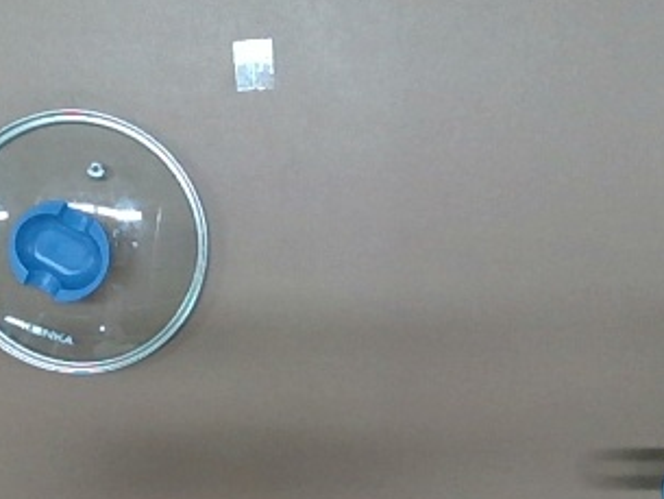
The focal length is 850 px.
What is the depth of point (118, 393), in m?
0.574
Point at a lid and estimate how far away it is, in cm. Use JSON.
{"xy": [75, 242], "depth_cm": 50.0}
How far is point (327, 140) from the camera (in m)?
0.538
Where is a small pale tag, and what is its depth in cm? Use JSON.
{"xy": [251, 64], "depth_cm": 52.7}
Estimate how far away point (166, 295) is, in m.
0.558
